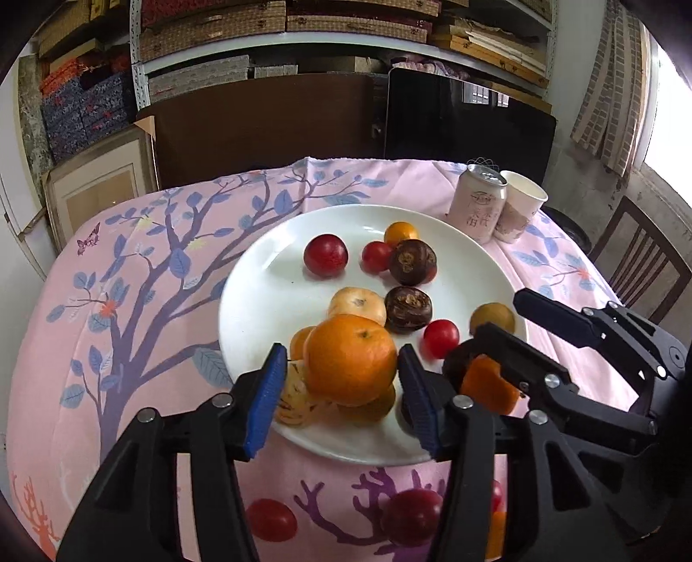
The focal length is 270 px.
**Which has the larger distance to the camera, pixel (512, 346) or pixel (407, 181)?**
pixel (407, 181)

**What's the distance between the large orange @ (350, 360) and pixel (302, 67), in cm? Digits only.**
114.0

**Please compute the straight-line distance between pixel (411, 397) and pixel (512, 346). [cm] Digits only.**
5.4

